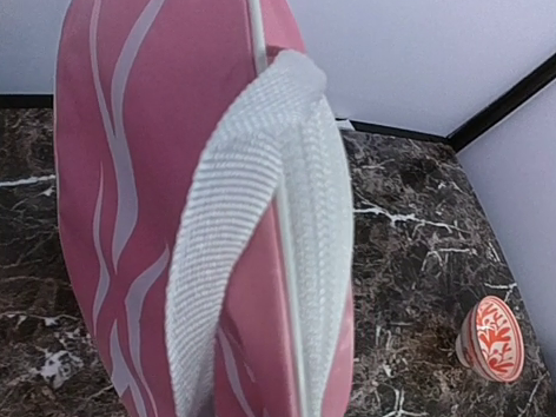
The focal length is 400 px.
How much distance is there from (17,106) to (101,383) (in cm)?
26.9

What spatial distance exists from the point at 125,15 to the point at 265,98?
0.251 ft

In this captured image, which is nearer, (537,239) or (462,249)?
(462,249)

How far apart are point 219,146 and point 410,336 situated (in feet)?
1.44

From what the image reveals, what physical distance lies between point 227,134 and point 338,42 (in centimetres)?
44.0

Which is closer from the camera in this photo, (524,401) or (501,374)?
(501,374)

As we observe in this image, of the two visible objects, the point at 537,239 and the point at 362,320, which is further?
the point at 537,239

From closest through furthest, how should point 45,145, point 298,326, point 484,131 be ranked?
point 298,326 → point 45,145 → point 484,131

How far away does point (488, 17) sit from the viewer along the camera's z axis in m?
0.47

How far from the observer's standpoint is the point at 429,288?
1.627ft

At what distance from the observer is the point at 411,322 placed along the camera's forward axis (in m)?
0.45

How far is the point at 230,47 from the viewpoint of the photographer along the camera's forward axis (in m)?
0.08

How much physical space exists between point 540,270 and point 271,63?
2.576 ft

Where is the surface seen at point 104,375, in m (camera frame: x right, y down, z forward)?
(-0.131, 0.123, 0.266)

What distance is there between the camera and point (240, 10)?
0.258 feet

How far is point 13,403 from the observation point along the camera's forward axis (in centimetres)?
22.0

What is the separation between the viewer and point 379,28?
451 millimetres

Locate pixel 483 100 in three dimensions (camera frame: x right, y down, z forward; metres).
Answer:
(0.393, -0.212, 0.692)

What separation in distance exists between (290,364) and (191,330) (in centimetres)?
2.1

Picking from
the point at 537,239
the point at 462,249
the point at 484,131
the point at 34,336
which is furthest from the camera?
the point at 484,131

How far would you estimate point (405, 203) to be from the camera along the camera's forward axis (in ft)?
1.84

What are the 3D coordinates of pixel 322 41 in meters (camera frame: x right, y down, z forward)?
(0.050, -0.195, 0.445)

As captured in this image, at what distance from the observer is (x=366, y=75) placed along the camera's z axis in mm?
530
